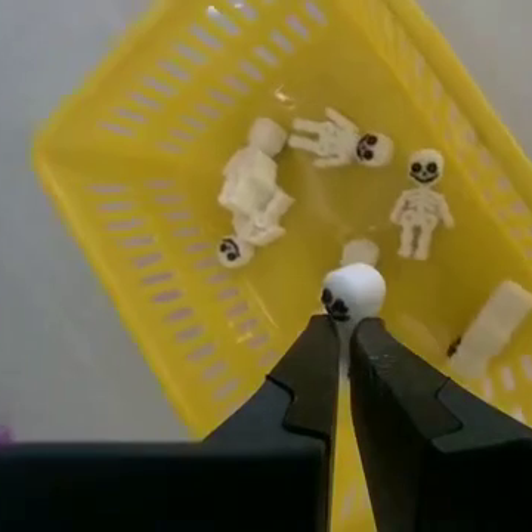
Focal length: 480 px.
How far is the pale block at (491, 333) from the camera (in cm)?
14.5
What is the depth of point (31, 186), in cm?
22.1
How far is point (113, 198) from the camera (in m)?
0.157
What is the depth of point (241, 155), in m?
0.165
